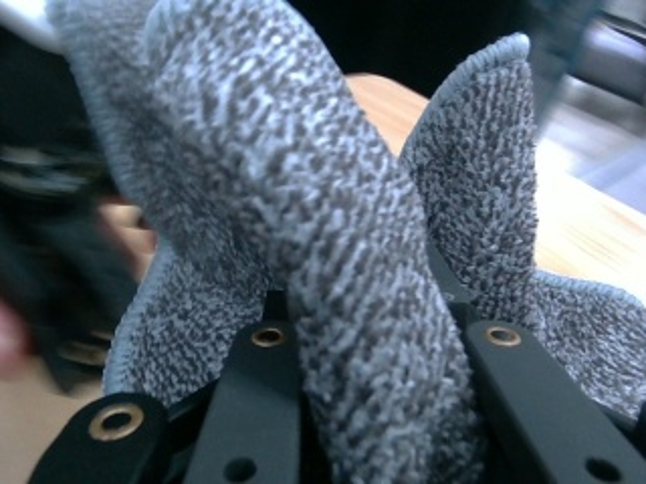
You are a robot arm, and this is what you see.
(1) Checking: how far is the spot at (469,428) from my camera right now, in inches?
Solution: About 2.6 inches from the camera.
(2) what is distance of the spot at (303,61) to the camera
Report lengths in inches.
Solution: Roughly 2.8 inches.
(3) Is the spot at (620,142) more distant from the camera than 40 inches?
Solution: Yes
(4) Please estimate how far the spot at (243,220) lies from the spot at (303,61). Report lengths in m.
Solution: Somewhere around 0.027 meters.
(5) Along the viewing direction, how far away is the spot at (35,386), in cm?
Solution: I'd say 20.3 centimeters.
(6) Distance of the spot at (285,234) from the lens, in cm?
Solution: About 6.5 centimeters.
